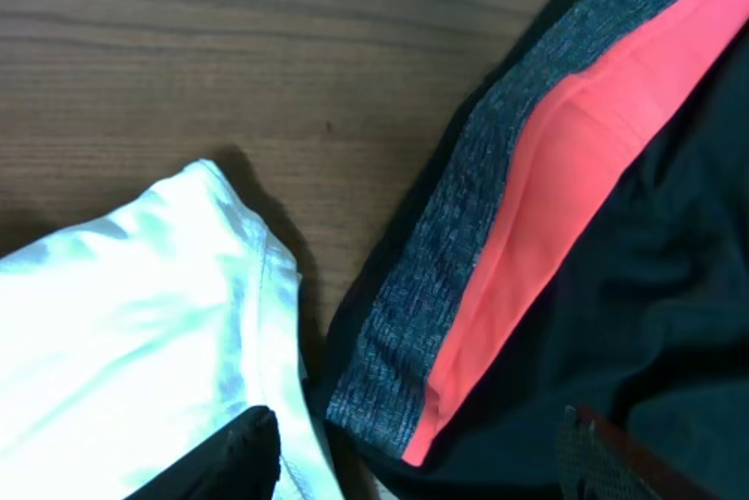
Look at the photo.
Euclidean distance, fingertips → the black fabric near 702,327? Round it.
Approximately 18 cm.
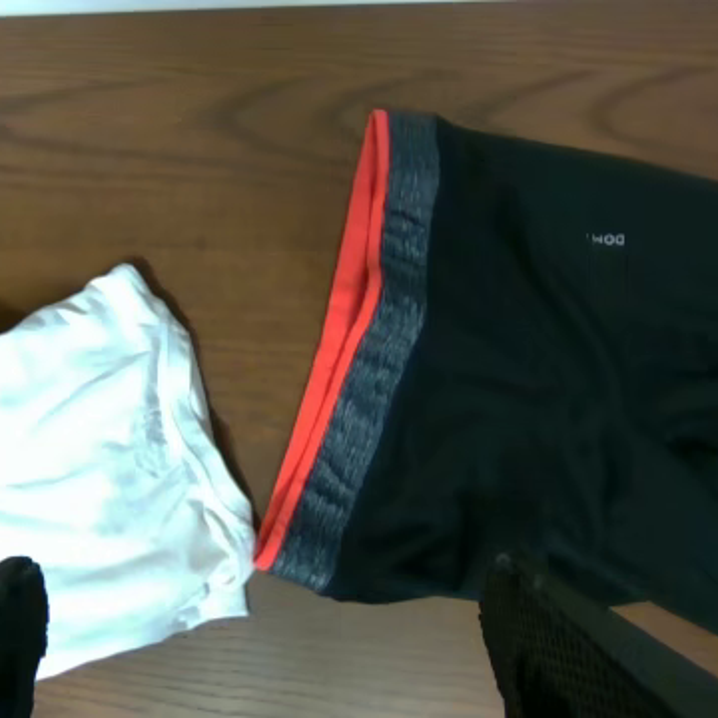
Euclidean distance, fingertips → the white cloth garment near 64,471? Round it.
Approximately 32 cm.
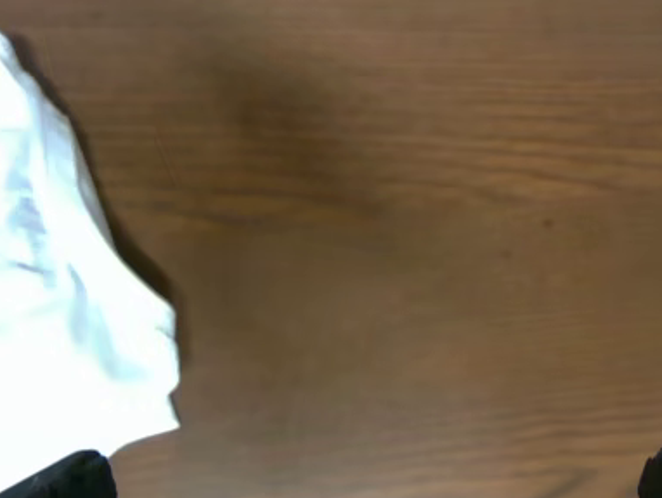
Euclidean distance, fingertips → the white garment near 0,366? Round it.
Approximately 23 cm.
